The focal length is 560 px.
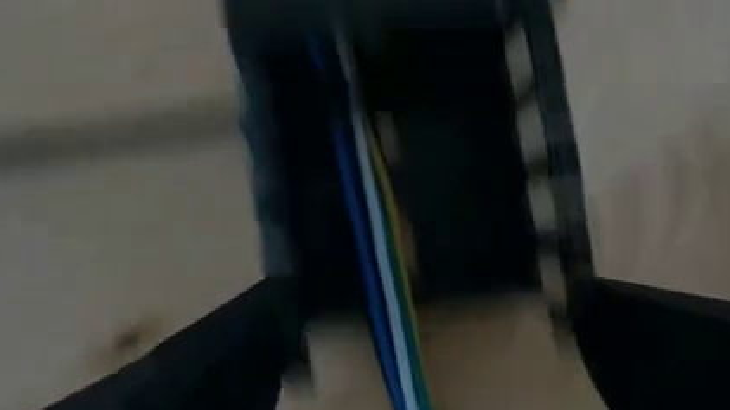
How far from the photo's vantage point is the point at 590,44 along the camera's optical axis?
0.135 m

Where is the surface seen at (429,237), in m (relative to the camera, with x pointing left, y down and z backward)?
(-0.015, 0.007, -0.125)

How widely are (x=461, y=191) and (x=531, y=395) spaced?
52 millimetres

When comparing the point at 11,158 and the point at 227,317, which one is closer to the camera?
the point at 227,317

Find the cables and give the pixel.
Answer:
(384, 305)

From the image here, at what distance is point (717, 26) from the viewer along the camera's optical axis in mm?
135

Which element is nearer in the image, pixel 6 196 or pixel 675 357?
pixel 675 357

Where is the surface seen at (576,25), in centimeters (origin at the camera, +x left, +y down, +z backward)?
(-5.2, -4.4, -13.5)

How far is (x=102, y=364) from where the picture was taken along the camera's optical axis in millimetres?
132

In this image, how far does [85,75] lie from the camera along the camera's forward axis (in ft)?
0.441

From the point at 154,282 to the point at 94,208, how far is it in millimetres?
23

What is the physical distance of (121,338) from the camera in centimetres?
13.2

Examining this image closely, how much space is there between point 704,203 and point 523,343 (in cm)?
5.7

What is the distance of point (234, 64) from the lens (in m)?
0.135

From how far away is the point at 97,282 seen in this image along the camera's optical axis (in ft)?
0.435

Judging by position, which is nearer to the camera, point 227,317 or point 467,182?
point 227,317

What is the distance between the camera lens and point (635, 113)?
0.134 metres

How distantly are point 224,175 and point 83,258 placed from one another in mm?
38
